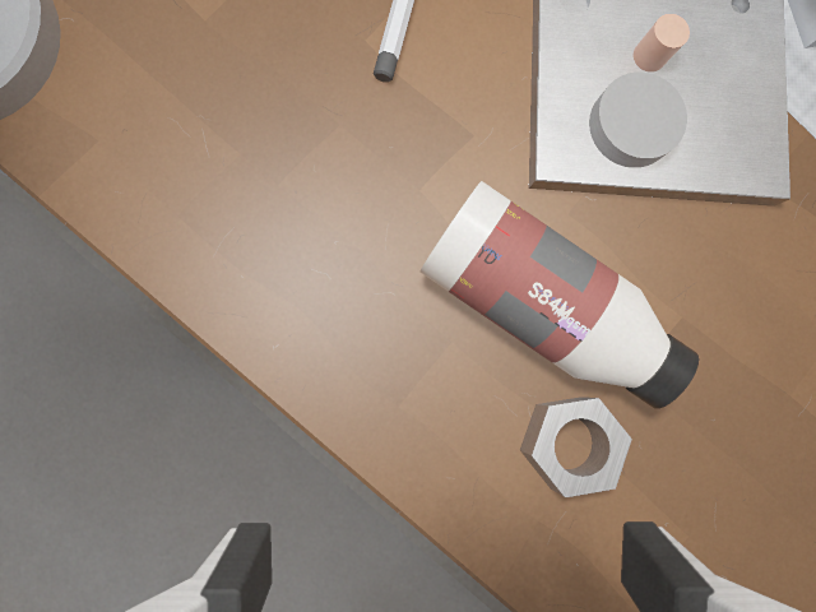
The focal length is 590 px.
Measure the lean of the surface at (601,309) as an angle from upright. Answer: 89°.
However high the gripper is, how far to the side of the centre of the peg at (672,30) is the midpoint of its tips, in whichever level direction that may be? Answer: 8.9 in.
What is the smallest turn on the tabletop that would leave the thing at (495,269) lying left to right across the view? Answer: 34°.
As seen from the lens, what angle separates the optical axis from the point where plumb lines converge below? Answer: 8°.
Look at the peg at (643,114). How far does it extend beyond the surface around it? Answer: 0.5 in.
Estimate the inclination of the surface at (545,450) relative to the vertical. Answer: 90°.
